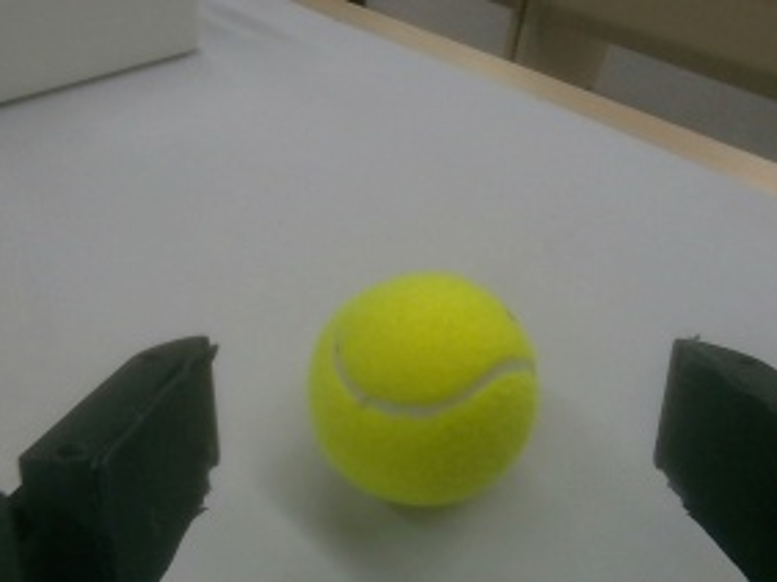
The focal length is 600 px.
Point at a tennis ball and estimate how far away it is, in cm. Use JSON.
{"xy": [422, 357], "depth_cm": 14.8}
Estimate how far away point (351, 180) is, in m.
0.321
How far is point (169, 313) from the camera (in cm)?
24.2
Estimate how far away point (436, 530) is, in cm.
18.6
